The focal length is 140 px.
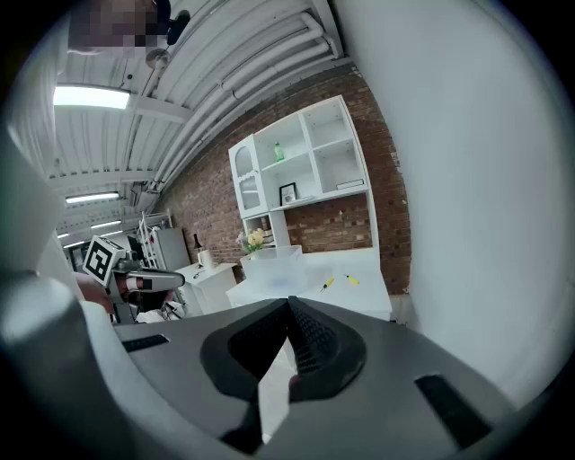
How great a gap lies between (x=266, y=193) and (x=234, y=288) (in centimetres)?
76.7

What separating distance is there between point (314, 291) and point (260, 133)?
120.3 cm

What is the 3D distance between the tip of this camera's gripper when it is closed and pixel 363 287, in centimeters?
71.8

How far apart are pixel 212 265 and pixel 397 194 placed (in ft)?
7.038

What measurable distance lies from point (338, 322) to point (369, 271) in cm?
89.0

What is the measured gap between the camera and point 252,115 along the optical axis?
1268 millimetres

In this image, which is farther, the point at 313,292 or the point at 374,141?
the point at 374,141

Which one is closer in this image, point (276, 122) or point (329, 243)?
point (276, 122)

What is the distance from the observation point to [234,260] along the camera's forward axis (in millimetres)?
1826

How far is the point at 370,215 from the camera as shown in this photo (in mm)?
861

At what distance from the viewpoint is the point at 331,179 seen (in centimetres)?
100.0

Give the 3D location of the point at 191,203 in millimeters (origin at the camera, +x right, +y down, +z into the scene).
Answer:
(-1695, -499, 2088)

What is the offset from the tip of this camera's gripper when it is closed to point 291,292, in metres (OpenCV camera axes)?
(0.028, 0.295, 0.634)

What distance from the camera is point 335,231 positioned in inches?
44.57

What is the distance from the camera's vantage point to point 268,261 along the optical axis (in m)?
0.731

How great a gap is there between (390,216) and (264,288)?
106.3 centimetres

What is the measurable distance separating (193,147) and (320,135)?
1833mm

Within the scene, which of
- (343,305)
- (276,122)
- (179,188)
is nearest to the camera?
(343,305)

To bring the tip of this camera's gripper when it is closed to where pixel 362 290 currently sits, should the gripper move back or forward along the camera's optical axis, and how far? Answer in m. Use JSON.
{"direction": "forward", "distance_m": 0.509}

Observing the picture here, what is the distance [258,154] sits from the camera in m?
0.977

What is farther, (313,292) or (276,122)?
(276,122)

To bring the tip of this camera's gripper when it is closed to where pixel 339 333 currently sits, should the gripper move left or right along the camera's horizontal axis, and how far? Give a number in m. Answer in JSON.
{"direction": "right", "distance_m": 0.031}

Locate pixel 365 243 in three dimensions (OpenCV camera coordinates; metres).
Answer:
(0.640, 0.094, 1.038)

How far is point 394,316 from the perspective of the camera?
907 mm

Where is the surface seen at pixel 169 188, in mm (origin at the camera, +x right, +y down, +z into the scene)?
(-2770, -1019, 2508)

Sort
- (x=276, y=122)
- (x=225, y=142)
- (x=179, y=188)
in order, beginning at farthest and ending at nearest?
(x=179, y=188), (x=225, y=142), (x=276, y=122)

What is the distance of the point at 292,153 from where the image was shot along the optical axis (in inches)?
42.97
